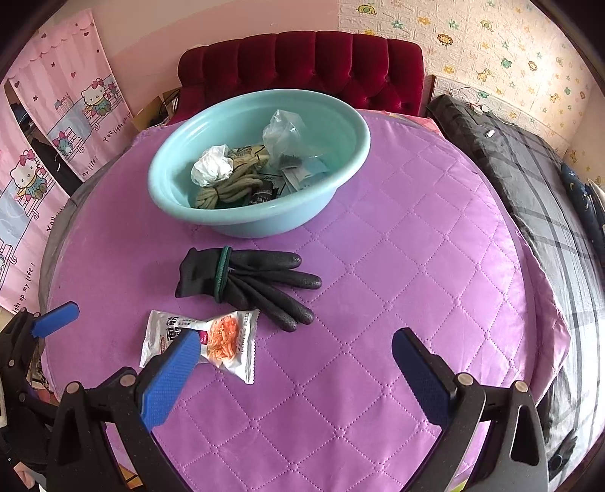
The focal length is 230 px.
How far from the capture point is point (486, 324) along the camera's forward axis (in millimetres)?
196

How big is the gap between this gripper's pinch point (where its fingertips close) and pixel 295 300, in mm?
93

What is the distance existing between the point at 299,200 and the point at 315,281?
0.288 feet

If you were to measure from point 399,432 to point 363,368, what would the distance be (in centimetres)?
8.1

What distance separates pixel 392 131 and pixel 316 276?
1.105 feet

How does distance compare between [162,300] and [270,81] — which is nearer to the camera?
[162,300]

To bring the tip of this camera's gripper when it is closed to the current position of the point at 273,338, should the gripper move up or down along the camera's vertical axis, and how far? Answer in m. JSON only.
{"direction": "down", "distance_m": 0.040}

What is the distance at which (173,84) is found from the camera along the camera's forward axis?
38.31 inches

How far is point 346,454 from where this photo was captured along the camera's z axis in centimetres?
16.3

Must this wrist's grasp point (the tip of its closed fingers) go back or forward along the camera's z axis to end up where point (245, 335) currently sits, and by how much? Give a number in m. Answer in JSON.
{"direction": "forward", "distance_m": 0.080}

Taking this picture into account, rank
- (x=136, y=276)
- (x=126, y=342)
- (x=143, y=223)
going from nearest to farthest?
(x=126, y=342), (x=136, y=276), (x=143, y=223)

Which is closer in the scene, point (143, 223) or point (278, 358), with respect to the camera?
point (278, 358)

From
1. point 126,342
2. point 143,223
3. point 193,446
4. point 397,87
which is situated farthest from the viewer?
point 397,87

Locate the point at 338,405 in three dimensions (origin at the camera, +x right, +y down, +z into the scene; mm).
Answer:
(38, 134, 188)

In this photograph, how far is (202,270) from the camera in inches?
8.65

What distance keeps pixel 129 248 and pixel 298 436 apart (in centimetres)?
34.2

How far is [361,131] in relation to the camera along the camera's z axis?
0.743 feet

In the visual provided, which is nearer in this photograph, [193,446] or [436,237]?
[193,446]

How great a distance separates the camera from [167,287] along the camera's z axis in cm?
26.1

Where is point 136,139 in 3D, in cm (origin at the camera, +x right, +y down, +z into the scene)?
(-41.5, -31.6, 42.5)

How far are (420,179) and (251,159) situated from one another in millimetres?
250

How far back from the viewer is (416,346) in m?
0.087

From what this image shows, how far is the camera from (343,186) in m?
0.309

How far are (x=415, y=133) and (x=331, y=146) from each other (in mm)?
218

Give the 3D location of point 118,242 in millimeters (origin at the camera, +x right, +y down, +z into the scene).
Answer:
(-297, -34, 298)

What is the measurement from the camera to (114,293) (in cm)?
26.0

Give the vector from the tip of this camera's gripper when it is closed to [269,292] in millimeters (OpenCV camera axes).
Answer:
(-30, -8, 94)
